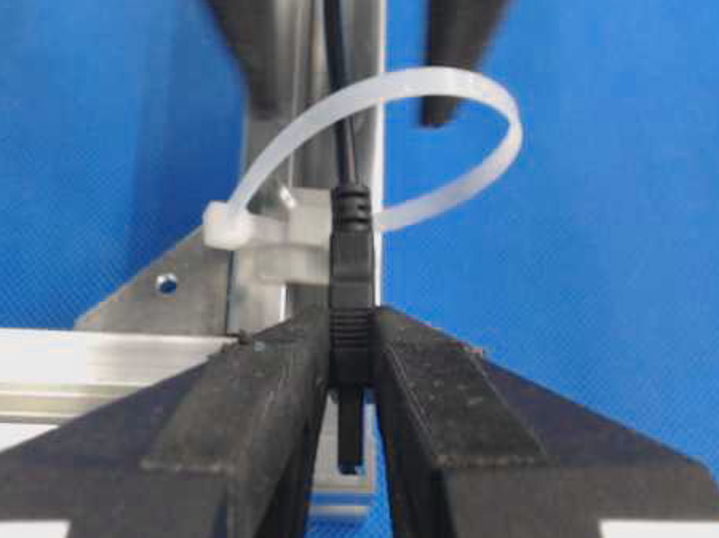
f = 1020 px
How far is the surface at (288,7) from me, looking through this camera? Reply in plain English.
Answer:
From where the picture was taken, the surface at (288,7) is about 22.5 cm away.
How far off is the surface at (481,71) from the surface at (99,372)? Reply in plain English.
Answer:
The estimated distance from the surface at (481,71) to the surface at (99,372) is 12.8 cm.
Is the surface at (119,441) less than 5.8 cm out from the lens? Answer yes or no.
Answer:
No
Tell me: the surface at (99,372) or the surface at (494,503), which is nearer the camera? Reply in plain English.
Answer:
Of the surface at (99,372) and the surface at (494,503), the shallower in depth is the surface at (494,503).
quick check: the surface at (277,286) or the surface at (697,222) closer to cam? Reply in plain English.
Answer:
For the surface at (277,286) versus the surface at (697,222), closer to the camera is the surface at (277,286).
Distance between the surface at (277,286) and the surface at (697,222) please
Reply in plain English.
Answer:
Between the surface at (277,286) and the surface at (697,222), the distance is 11.0 cm.
